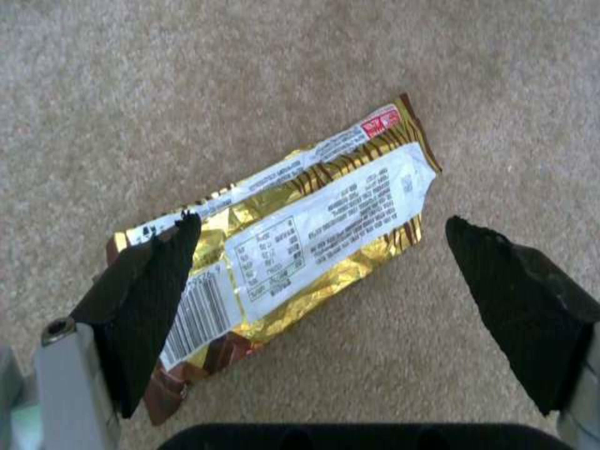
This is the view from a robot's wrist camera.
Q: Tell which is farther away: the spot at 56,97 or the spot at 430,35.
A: spot at 430,35
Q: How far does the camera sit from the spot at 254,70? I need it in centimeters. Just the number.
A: 20.4
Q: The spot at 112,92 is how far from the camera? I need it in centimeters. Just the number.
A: 18.0
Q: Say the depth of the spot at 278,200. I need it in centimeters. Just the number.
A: 16.4
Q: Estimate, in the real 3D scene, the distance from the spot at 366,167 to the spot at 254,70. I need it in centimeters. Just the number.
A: 9.1
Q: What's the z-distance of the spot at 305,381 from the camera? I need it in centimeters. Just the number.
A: 16.4
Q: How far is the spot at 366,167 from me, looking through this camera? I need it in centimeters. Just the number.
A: 17.9
